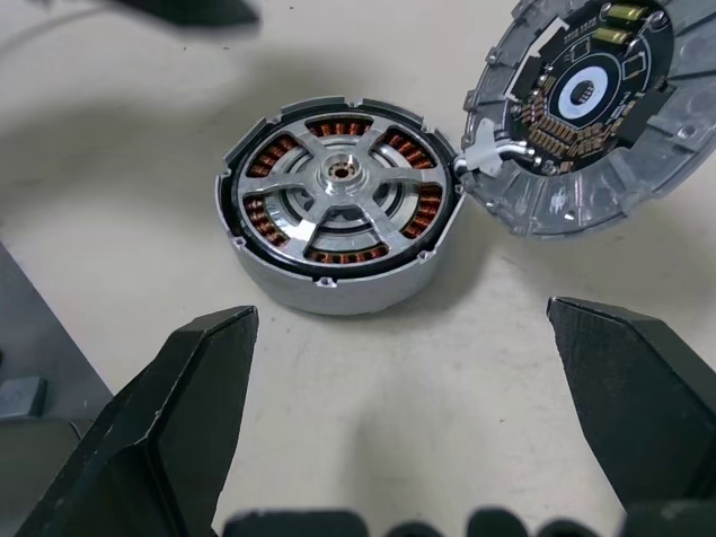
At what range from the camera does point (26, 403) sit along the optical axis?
801 mm

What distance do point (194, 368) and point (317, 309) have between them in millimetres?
93

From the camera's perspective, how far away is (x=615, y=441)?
77 mm

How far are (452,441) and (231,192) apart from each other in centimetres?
11.7

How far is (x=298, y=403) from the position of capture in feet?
0.492

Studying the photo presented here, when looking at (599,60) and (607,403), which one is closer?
(607,403)

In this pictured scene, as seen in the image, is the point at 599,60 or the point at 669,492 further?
the point at 599,60

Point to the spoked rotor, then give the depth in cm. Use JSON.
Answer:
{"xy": [337, 193], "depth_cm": 16.5}

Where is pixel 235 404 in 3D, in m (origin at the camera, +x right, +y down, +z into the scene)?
(-0.024, 0.026, 0.085)

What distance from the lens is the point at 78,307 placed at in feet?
0.546

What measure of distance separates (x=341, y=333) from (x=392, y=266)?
3.3 centimetres

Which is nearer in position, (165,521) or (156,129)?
(165,521)

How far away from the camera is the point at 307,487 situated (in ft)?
0.447

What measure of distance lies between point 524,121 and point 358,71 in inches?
4.73

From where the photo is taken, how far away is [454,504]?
135mm

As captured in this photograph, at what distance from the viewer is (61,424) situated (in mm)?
293

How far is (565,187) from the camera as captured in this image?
5.05 inches

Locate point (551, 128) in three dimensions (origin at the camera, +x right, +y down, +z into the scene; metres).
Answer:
(0.062, -0.045, 0.141)
